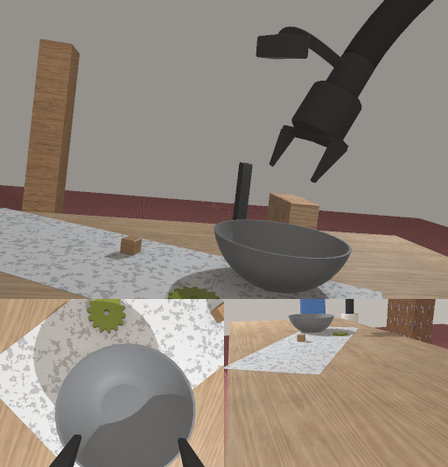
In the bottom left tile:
### Where is the block left-right relative to the gripper fingers, and how far?
Right: 12.3 cm.

### In the direction the gripper is pointing, how far off is the bowl?
~11.2 cm.

### What forward distance along the gripper's pointing direction separates the fingertips from the block?
~17.6 cm.

### How far must I translate sideways so my jaws align with the bowl?
Left: 0.9 cm.

